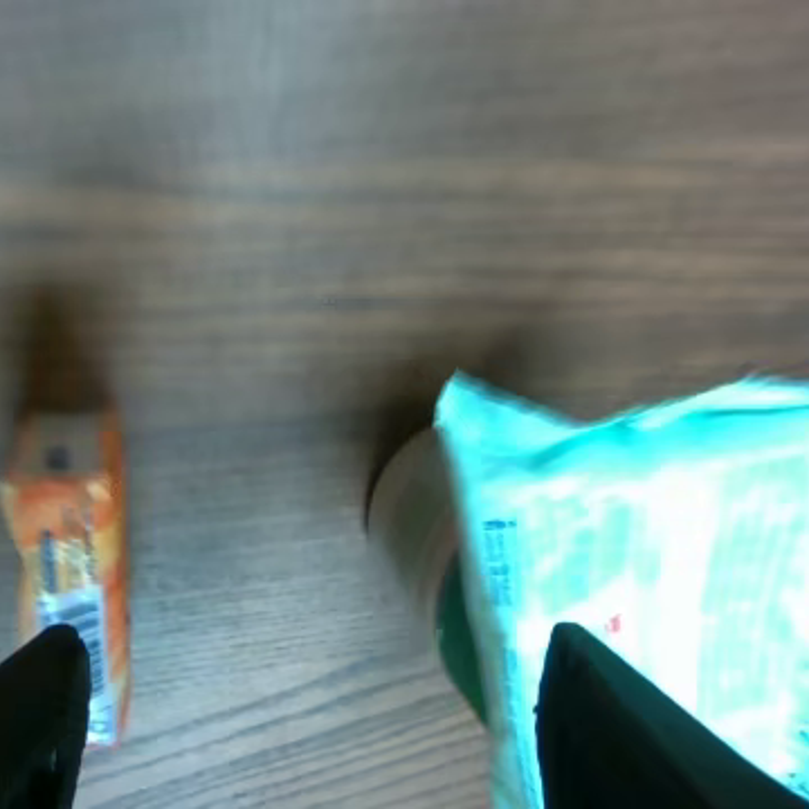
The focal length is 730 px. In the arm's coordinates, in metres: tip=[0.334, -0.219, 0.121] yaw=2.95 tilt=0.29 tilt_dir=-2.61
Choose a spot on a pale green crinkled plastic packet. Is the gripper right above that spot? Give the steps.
Pale green crinkled plastic packet: pixel (668, 524)
Where the gripper would land: (207, 408)
Gap right in the picture ≈ 0.068 m
Gap up in the picture ≈ 0.006 m, after correcting for the viewing angle (in raw pixels, the point is below the landing spot)
Picture right, in the arm's axes = (cos(yaw), sin(yaw)) = (cos(2.95), sin(2.95)) = (-0.982, 0.190)
Picture up, in the arm's axes = (-sin(yaw), cos(yaw)) = (-0.190, -0.982)
Move = gap right × picture right + gap up × picture up = 0.068 × (-0.982, 0.190) + 0.006 × (-0.190, -0.982) = (-0.068, 0.007) m
Target = tip + move = (0.334, -0.219) + (-0.068, 0.007) = (0.266, -0.212) m
Distance to move = √((-0.068)² + 0.007²) = 0.068 m
Lined up (within 0.02 m)? 0.068 ≥ 0.02, so no
